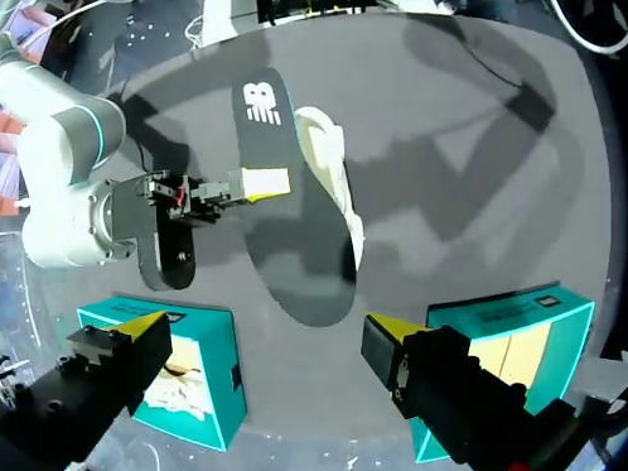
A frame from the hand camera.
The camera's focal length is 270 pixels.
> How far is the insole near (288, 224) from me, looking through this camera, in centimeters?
around 22.7 cm
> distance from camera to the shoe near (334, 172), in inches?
around 14.2 in
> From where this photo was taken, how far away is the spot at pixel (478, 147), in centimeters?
around 42.6 cm
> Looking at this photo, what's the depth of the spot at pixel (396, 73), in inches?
around 17.0 in
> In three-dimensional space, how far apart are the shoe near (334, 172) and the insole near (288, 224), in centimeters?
around 16.3 cm
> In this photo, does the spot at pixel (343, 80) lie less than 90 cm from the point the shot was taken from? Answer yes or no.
yes
